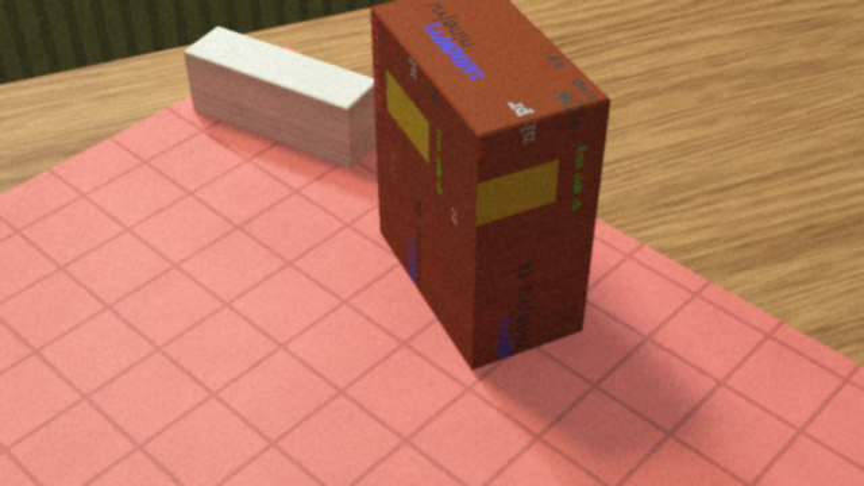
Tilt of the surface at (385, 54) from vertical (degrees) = 0
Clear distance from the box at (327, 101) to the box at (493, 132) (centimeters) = 5
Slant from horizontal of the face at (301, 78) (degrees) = 0
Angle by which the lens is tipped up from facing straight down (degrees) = 48
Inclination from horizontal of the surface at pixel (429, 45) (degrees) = 0
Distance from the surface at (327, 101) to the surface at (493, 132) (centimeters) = 17
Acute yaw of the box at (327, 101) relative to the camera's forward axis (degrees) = 60
